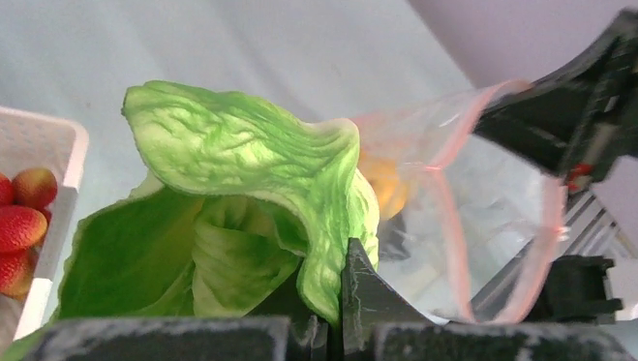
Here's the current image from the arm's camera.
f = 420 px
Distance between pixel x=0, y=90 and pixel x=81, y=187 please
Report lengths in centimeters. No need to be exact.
about 14 cm

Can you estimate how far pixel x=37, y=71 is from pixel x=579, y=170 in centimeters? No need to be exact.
about 55 cm

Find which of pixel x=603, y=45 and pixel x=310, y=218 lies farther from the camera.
pixel x=603, y=45

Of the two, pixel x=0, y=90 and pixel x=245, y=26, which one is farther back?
pixel x=245, y=26

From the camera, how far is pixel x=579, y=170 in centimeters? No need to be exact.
about 25 cm

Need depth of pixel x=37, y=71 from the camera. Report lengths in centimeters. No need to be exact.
about 49 cm

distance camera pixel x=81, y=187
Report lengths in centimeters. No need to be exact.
about 45 cm

